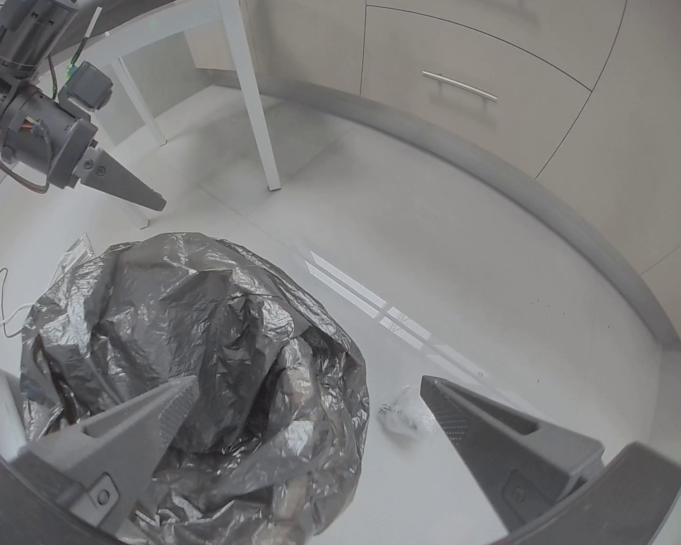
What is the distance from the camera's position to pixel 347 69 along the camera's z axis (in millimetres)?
463

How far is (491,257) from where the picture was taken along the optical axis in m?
0.455

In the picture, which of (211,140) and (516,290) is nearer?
(516,290)

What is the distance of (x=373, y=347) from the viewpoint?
0.366m

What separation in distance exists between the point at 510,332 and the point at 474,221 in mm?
244

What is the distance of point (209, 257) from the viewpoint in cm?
13.4

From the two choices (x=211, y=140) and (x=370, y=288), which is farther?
(x=211, y=140)

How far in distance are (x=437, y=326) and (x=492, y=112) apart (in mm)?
427

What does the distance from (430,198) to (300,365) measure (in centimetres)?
50.2

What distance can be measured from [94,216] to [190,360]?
71.2 cm

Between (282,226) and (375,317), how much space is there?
248 mm

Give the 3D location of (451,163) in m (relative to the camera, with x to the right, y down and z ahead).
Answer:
(0.307, -0.286, 0.577)

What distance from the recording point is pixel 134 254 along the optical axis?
0.417ft

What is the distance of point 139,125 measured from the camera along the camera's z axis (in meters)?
0.626

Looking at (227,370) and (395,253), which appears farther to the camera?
(395,253)

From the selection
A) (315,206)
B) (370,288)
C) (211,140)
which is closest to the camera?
(370,288)

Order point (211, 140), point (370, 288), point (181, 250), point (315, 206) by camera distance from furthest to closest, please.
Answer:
point (211, 140) > point (315, 206) > point (370, 288) > point (181, 250)

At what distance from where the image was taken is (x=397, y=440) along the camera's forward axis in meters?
0.308

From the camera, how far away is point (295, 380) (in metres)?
0.120

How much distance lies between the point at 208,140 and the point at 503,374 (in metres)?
0.925

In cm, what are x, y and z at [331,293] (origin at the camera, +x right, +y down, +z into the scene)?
(-1.5, 3.6, 40.0)

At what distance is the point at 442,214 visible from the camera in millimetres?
495

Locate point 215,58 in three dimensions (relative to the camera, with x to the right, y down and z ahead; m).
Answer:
(-0.430, -0.798, 0.586)
